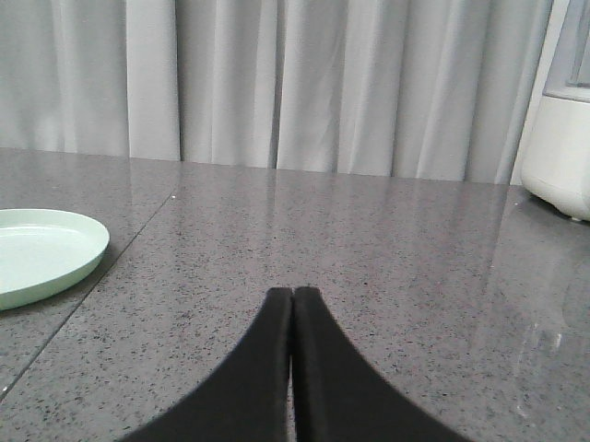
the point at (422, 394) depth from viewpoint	297 mm
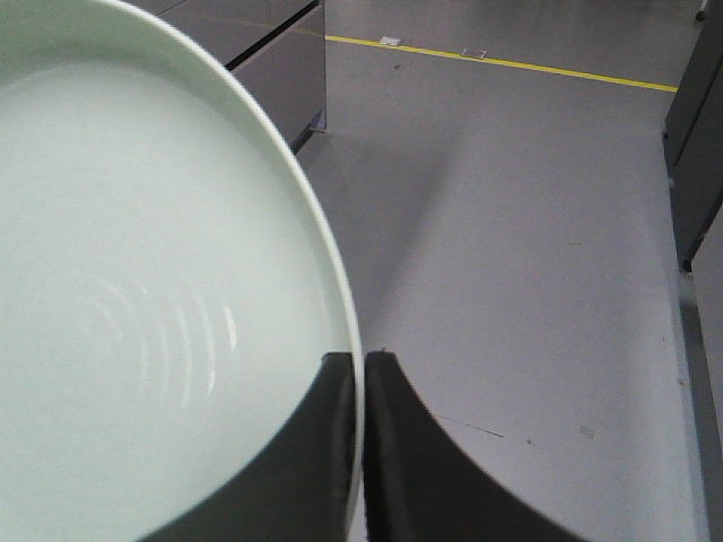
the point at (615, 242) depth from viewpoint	1734 mm
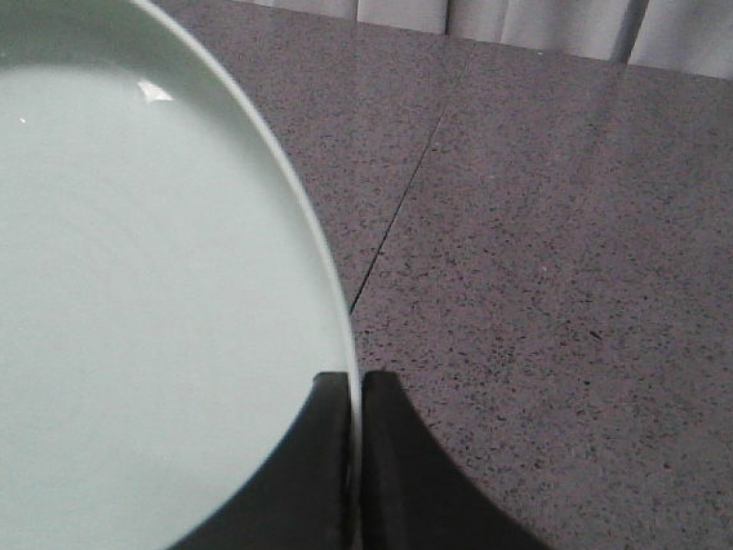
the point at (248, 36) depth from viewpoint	599 mm
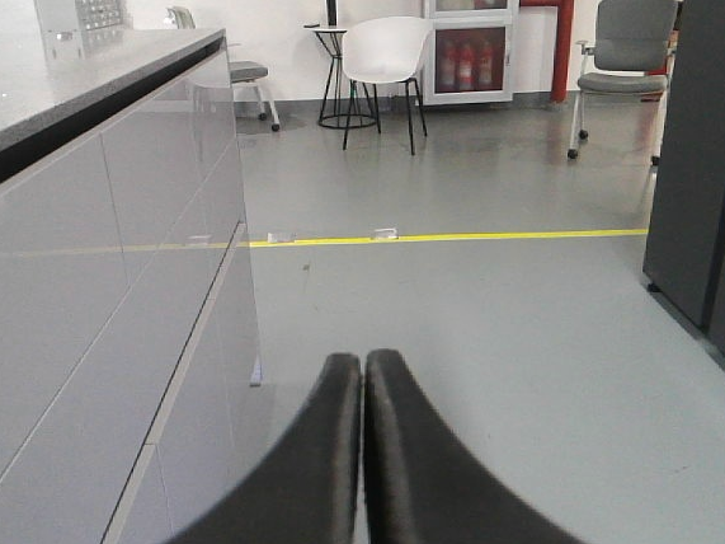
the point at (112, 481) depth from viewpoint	673 mm
